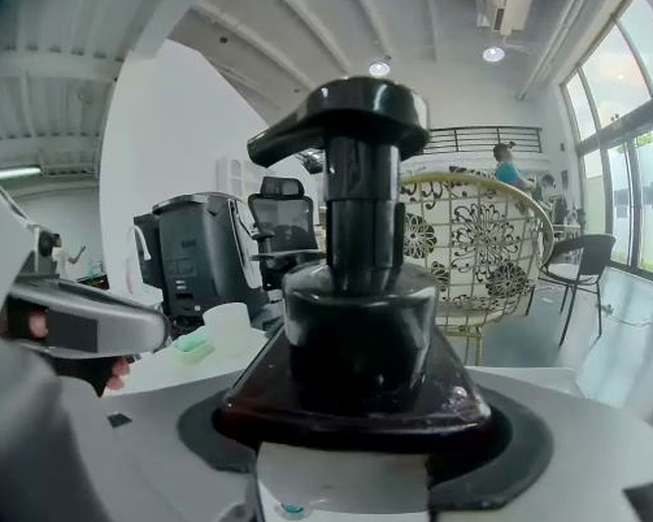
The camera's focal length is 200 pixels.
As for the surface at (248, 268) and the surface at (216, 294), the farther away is the surface at (248, 268).
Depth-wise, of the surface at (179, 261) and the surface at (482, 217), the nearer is the surface at (482, 217).
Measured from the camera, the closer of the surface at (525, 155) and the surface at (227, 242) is the surface at (227, 242).
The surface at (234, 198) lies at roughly 1.5 m from the camera.
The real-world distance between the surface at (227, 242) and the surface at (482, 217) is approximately 1.5 m.
